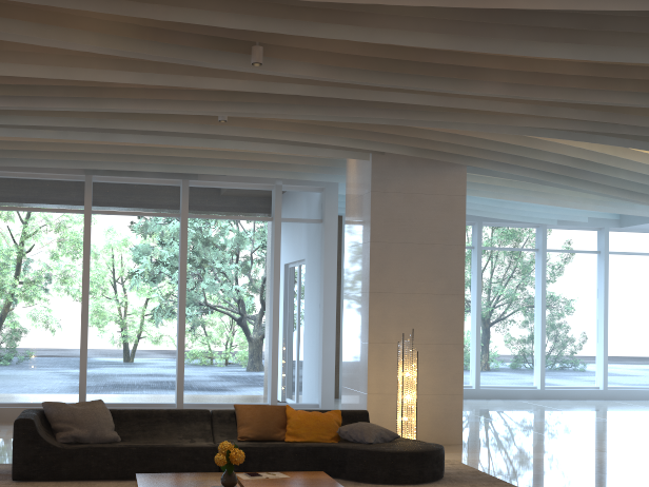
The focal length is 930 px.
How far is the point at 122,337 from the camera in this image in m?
13.4

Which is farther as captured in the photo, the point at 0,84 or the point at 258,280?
the point at 258,280

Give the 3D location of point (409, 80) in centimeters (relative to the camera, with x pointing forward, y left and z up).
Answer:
(789, -70, 135)

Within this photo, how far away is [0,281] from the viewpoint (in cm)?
1306

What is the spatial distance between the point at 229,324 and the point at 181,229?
61.9 inches

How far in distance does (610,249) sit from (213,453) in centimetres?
1307

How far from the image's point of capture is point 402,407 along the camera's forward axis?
10.6 metres

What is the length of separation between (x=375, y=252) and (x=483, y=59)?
410 centimetres

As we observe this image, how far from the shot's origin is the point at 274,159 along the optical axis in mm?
12869

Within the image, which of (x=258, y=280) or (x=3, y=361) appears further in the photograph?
(x=258, y=280)

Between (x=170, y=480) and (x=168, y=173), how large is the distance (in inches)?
268

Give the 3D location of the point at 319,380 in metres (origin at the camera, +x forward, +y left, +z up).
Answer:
(13.94, 0.07, -2.05)

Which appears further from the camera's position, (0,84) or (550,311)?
(550,311)

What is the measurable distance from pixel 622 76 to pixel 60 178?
320 inches

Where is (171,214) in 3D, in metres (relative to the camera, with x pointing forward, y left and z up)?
(13.61, 2.24, 0.42)

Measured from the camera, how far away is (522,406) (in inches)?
674

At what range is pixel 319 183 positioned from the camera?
14011 millimetres

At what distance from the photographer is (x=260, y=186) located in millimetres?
13950

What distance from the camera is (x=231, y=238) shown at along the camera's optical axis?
13.9 meters

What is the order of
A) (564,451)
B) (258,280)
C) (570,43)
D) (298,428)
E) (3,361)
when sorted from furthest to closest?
(258,280)
(3,361)
(564,451)
(298,428)
(570,43)

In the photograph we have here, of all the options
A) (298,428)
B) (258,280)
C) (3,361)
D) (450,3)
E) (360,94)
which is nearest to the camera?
(450,3)

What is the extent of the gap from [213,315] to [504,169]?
4678 millimetres

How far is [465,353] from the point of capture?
18.7 meters
